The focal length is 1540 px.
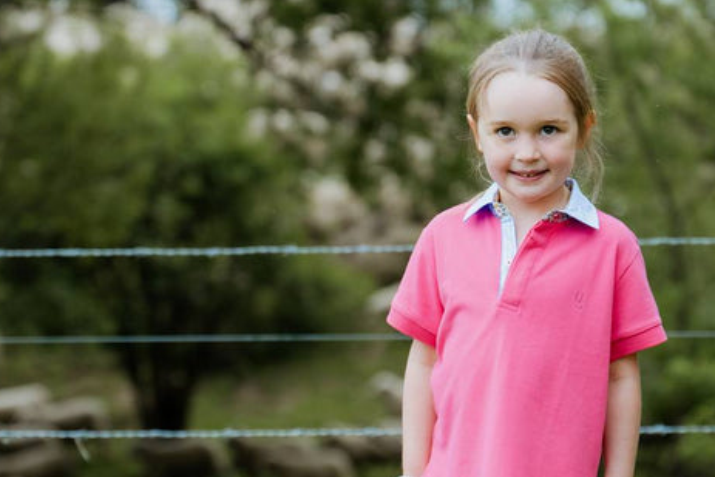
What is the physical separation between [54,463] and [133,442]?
3.95 ft

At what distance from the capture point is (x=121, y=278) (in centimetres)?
1815

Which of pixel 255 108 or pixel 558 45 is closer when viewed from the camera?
pixel 558 45

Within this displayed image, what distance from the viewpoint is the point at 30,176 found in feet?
43.2

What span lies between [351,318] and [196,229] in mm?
2394

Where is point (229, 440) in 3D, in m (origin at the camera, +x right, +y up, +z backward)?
(-1.42, -2.24, -16.97)

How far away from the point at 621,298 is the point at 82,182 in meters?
11.7

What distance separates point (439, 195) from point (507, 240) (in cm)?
915

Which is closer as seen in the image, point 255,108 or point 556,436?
point 556,436

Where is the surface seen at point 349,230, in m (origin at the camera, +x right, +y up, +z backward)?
(-0.11, 0.11, -22.16)

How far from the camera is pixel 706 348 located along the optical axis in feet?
31.8

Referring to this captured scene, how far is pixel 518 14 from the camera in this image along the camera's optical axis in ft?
32.9

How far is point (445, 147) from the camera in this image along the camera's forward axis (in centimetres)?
1177

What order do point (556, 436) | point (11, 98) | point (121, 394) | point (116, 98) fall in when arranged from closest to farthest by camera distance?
point (556, 436) < point (11, 98) < point (116, 98) < point (121, 394)

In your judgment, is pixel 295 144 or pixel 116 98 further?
pixel 116 98

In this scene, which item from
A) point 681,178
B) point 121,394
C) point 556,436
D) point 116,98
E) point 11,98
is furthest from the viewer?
point 121,394

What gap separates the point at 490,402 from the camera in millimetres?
2482

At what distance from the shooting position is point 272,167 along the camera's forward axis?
58.9 ft

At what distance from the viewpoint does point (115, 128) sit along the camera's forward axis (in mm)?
15045

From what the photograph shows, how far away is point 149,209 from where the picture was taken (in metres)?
18.0

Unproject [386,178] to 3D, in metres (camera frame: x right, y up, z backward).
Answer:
(0.25, 0.52, -13.47)

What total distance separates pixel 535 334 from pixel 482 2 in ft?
26.8

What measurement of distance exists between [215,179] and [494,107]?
53.3 feet
